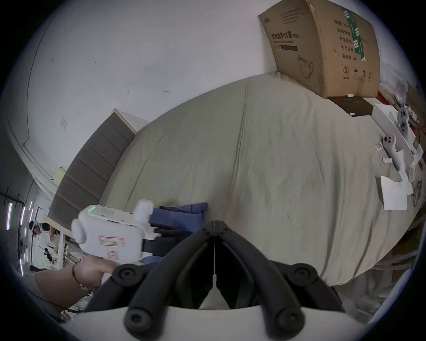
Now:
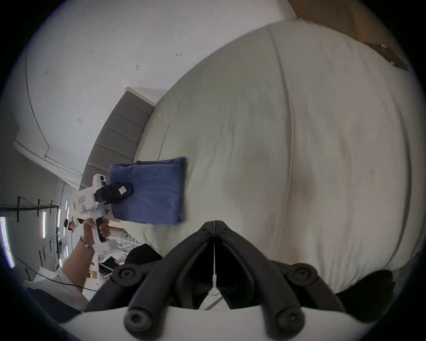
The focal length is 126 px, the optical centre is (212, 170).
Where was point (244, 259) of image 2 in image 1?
on the gripper
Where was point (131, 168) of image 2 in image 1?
moved
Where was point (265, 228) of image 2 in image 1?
hidden
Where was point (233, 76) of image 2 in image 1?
[204, 130]
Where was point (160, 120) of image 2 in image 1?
[139, 152]
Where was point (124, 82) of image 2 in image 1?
[114, 102]
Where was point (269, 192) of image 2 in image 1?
hidden
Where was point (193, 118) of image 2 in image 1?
[167, 160]
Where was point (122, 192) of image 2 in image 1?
moved
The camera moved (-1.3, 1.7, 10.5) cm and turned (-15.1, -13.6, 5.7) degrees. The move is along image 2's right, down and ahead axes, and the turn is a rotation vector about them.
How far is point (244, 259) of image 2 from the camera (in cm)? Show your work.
Same point in image 1: it moves with the camera, so can't triangulate
Depth by eye ≈ 5.7 cm
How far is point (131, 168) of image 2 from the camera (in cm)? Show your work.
Same point in image 1: it moved, so can't triangulate
Depth by eye ≈ 29.8 cm
